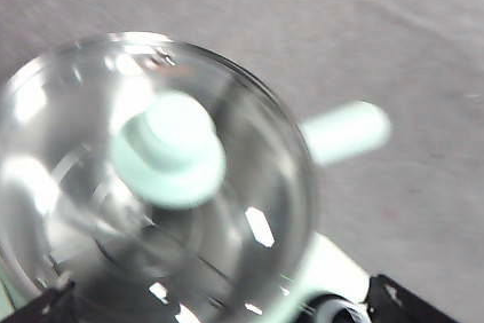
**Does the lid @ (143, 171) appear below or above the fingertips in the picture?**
Above.

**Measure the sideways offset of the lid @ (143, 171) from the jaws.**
Left 35mm.

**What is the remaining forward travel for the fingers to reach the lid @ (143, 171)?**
96mm.

